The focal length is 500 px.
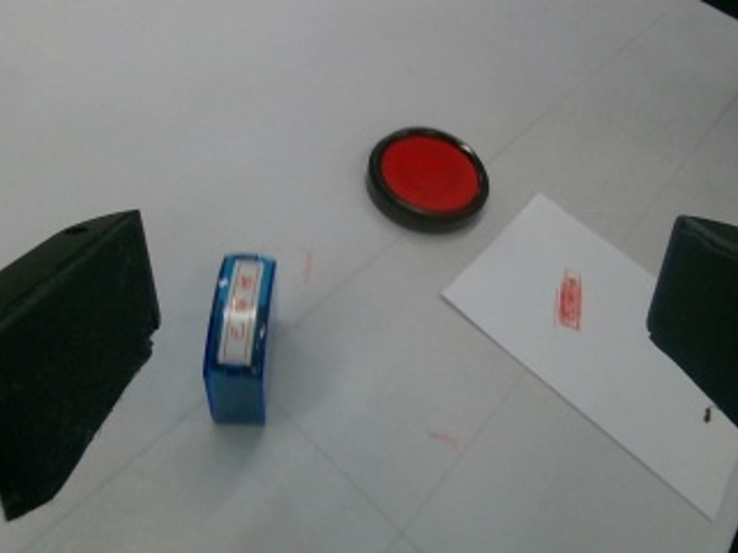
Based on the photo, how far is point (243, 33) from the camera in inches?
13.11

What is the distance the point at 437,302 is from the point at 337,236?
0.201ft

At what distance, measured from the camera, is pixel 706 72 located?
0.412m

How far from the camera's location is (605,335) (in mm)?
255

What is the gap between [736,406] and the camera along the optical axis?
0.072m

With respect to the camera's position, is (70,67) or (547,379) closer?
(547,379)

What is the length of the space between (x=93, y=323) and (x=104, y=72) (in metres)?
0.278

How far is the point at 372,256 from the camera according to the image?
0.256m

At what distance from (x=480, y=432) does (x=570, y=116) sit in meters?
0.240

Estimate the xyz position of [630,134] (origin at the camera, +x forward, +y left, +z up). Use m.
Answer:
(0.348, -0.183, 0.099)

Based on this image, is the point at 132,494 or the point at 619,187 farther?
the point at 619,187

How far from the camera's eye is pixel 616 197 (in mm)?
312

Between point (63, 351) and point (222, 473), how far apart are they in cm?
14.2

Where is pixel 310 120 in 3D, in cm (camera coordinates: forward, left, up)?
(30.0, 3.5, 9.3)

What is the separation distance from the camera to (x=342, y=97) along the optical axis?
12.43 inches

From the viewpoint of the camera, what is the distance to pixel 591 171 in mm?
320

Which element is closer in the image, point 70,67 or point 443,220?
point 443,220

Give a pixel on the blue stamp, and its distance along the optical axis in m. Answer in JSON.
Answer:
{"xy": [238, 339], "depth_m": 0.164}
